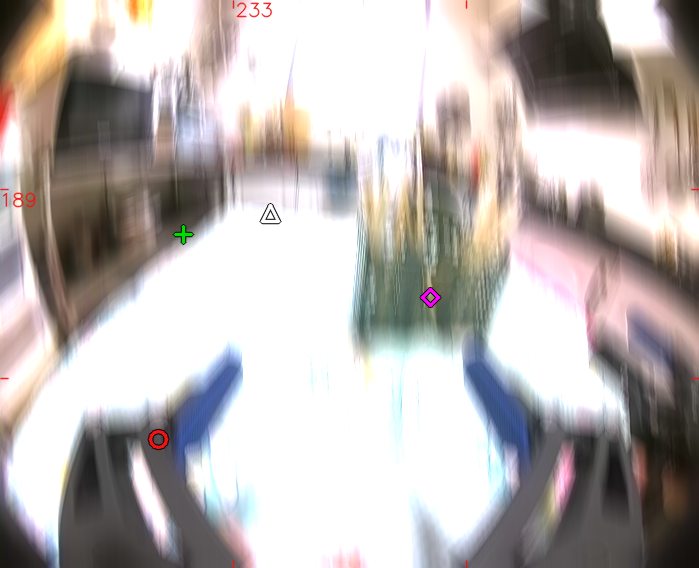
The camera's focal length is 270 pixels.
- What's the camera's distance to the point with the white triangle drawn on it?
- 1478 mm
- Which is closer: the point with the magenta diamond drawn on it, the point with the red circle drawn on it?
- the point with the red circle drawn on it
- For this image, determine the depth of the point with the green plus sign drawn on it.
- 1015 mm
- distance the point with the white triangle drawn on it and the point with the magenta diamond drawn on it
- 1362 mm
